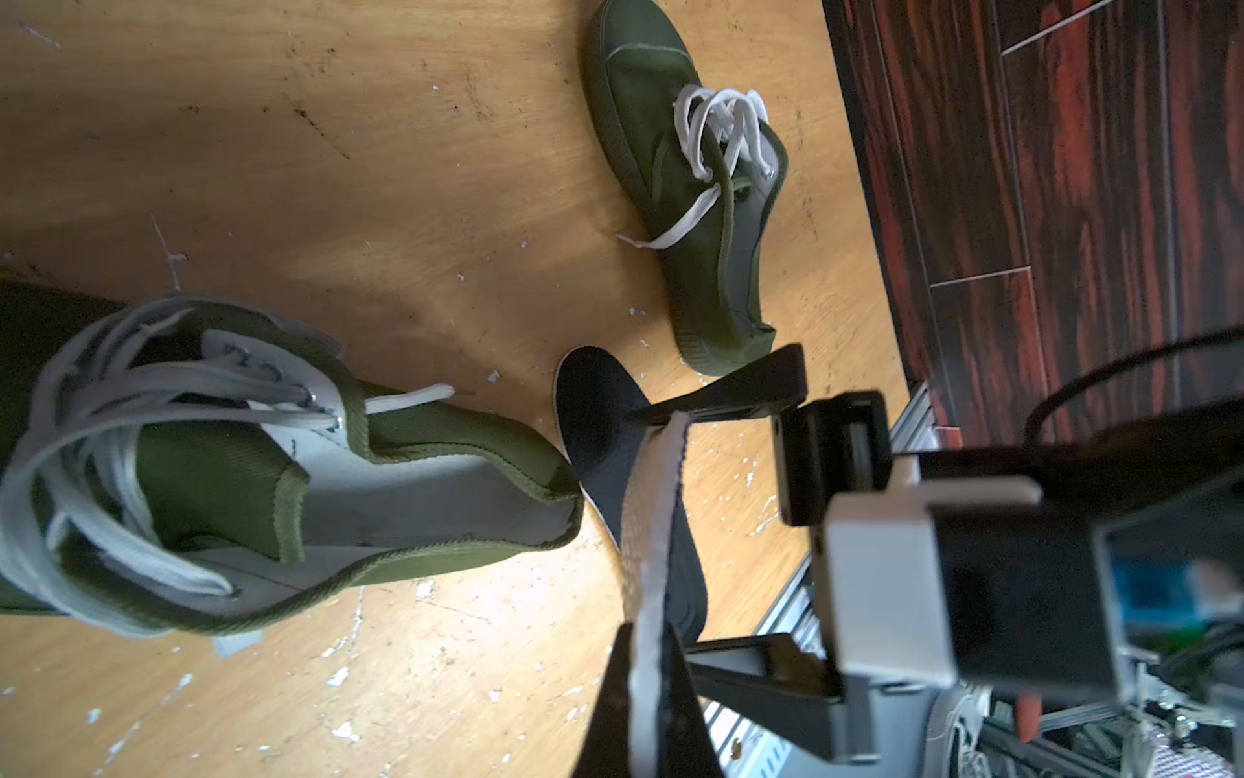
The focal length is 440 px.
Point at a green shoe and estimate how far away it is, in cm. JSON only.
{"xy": [689, 141], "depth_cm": 26.1}
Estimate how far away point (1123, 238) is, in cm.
49.3
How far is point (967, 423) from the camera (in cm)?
68.9
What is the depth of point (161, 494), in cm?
13.3
